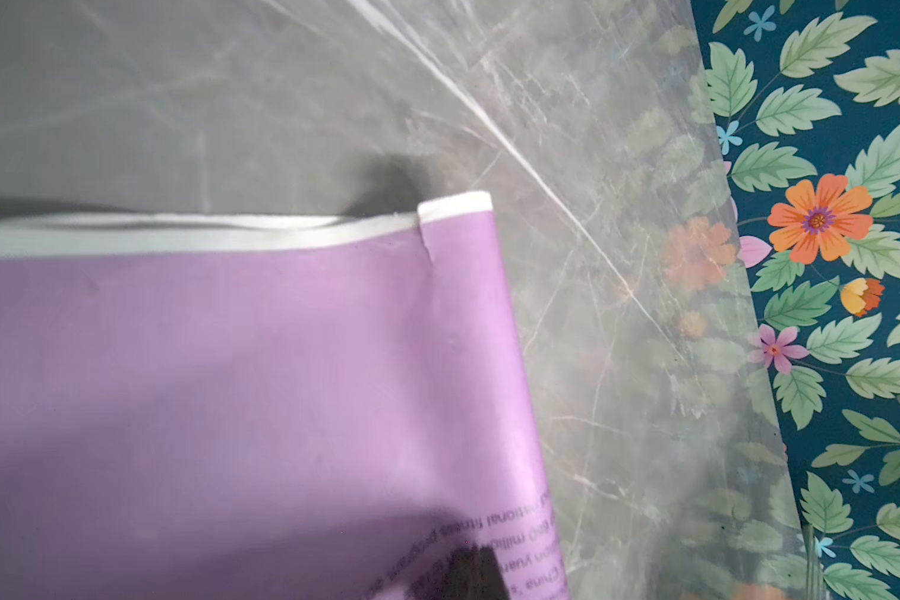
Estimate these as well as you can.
Query: Is the separation between the purple sheet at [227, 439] and the tool tip below 20 centimeters?
Result: yes
